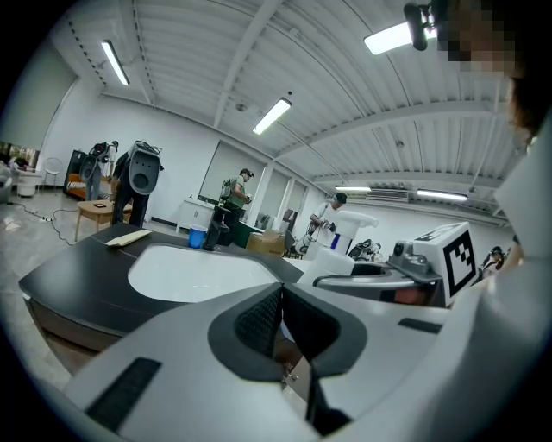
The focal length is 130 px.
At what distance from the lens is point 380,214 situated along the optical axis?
11.780 ft

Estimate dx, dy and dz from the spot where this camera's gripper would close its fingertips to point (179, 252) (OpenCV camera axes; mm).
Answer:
(-343, 58, 271)

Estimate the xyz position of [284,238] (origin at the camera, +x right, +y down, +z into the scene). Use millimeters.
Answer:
(168, 432, 2999)

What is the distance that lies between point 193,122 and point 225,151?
1193mm

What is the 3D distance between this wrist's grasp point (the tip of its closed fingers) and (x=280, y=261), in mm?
587

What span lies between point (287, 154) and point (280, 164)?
90.3 cm

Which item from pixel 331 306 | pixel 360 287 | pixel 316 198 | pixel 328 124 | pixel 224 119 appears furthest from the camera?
pixel 316 198

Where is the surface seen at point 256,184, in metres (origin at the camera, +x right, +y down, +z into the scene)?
(-0.648, -1.143, 4.015)

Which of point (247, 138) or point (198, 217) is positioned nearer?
point (198, 217)

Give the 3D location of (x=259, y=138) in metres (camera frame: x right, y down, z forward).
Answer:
(-0.484, -2.224, 3.179)

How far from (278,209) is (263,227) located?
2.672 feet

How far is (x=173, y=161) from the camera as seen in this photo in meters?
2.544

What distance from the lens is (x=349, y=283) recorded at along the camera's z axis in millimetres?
100

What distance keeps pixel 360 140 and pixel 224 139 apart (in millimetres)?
3350

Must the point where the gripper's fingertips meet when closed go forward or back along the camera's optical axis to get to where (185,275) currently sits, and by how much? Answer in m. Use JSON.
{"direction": "forward", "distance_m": 0.166}

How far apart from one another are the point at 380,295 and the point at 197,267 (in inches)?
16.63

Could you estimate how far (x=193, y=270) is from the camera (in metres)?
0.316

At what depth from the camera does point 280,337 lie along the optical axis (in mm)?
228

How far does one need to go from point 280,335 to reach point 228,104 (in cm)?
337.3

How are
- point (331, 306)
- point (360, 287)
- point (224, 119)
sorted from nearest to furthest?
point (331, 306) → point (360, 287) → point (224, 119)

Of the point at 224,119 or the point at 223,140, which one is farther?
the point at 223,140

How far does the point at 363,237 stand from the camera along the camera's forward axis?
394.0 centimetres

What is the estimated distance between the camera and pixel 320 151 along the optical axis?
2.933m

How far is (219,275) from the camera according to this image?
346 mm

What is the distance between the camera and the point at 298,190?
469.2 centimetres

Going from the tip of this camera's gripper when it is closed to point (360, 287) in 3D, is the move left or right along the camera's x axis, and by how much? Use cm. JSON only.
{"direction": "right", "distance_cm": 6.4}
